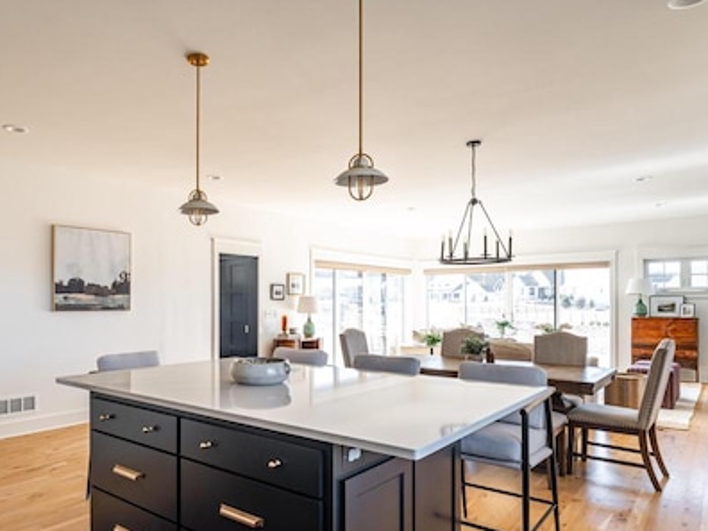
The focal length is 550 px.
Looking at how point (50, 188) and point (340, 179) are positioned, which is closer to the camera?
point (340, 179)

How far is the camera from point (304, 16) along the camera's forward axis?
2438mm

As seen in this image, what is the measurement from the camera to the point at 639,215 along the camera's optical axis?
8.52 m

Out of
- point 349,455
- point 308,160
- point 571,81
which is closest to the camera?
point 349,455

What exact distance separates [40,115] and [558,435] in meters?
4.06

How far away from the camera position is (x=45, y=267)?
4647 millimetres

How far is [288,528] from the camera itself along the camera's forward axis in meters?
1.68

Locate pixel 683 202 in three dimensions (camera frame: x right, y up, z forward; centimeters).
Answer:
(406, 75, 753)

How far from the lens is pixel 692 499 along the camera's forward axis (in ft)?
11.8

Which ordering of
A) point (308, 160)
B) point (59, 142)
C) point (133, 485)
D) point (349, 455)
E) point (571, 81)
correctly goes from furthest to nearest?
1. point (308, 160)
2. point (59, 142)
3. point (571, 81)
4. point (133, 485)
5. point (349, 455)

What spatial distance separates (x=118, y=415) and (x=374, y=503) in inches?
47.7

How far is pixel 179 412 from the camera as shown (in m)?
2.01

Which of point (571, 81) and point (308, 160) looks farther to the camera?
point (308, 160)

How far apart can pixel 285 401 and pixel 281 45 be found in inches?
67.3

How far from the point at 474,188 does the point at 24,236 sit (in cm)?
439

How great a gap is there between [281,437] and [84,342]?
3.97 m

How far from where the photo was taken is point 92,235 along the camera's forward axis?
4978 millimetres

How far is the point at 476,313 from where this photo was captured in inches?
414

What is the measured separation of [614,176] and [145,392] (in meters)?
5.18

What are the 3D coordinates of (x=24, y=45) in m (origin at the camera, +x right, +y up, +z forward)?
(-1.60, 1.06, 2.52)

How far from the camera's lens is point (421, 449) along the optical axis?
1.40 metres

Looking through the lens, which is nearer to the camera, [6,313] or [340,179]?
[340,179]

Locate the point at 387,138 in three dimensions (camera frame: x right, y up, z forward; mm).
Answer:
(220, 942, 4241)
